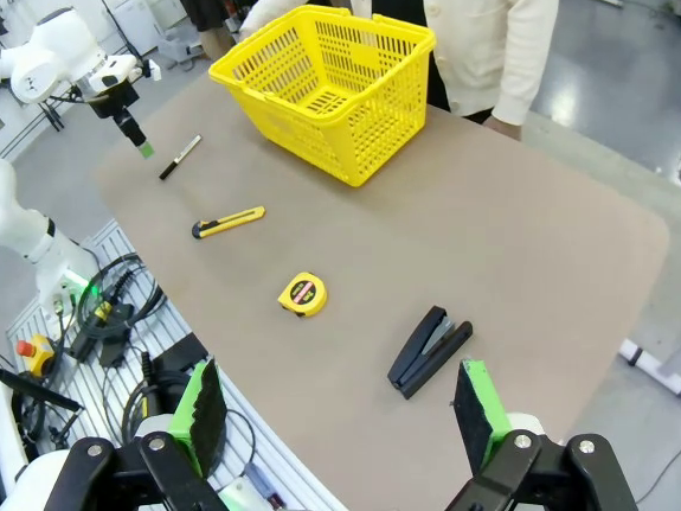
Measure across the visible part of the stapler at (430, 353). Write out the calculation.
Physical span ≈ 5.3 cm
Edges: (411, 334), (442, 364)
Span in the image = √((442 - 411)² + (364 - 334)²) = 43 px
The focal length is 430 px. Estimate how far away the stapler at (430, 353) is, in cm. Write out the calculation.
Depth = focal length × physical span / span in the image = 430 × 5.3 / 43 = 53.0 cm
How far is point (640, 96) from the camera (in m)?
1.841
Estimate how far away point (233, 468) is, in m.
0.638
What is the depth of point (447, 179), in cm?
67.6
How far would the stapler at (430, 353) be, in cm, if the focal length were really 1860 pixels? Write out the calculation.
Depth = focal length × physical span / span in the image = 1860 × 5.3 / 43 = 229.3 cm
